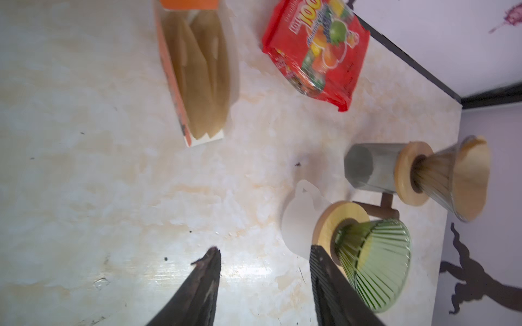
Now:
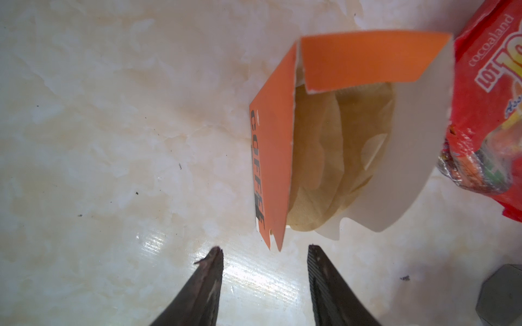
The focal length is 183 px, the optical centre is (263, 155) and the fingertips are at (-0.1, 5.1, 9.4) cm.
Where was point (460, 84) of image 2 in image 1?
[283, 31]
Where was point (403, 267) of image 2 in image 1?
[294, 157]
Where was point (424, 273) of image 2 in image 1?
[308, 159]
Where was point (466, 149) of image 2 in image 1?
[296, 67]
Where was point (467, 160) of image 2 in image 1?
[300, 75]
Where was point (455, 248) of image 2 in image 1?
[322, 140]
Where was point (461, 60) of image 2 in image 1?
[280, 18]
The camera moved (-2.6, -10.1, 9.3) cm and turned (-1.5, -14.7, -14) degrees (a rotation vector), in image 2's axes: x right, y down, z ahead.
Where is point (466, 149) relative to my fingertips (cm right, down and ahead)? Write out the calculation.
Match in image 1: (296, 67)
Lens distortion: small
With the camera's turn undone = (296, 67) rotated by (1.5, 14.7, 14) degrees = (373, 70)
Shift in x = 373 - 466 = -93 px
Pixels from centre = 373 - 263 = 110 px
Depth = (focal length * move right - pixels from centre * move ahead) / shift = (183 * (-2.6) - 110 * 9.3) / (-93) = (-475.8 - 1023) / (-93) = -1498.8 / (-93) = 16.1 cm
Right of the camera = (x - centre x) * depth / focal length = (466 - 263) * 16.1 / 183 = 17.9 cm
Down from the camera = (y - centre y) * depth / focal length = (149 - 155) * 16.1 / 183 = -0.5 cm
Offset = (right, down, depth) - fingertips = (17.9, -0.5, 16.1) - (-0.1, 5.1, 9.4) = (18.0, -5.6, 6.7) cm
If I closed now, would that point be between the fingertips? no
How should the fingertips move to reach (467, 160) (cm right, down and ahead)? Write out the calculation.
Match in image 1: (300, 75)
Lens distortion: small
With the camera's turn undone = (300, 75) rotated by (1.5, 14.7, 14) degrees = (375, 79)
Shift in x = 375 - 467 = -92 px
Pixels from centre = 375 - 263 = 112 px
Depth = (focal length * move right - pixels from centre * move ahead) / shift = (183 * (-2.6) - 112 * 9.3) / (-92) = (-475.8 - 1041.6) / (-92) = -1517.4 / (-92) = 16.5 cm
Right of the camera = (x - centre x) * depth / focal length = (467 - 263) * 16.5 / 183 = 18.4 cm
Down from the camera = (y - centre y) * depth / focal length = (160 - 155) * 16.5 / 183 = 0.5 cm
Offset = (right, down, depth) - fingertips = (18.4, 0.5, 16.5) - (-0.1, 5.1, 9.4) = (18.5, -4.6, 7.1) cm
If I closed now, would that point be between the fingertips? no
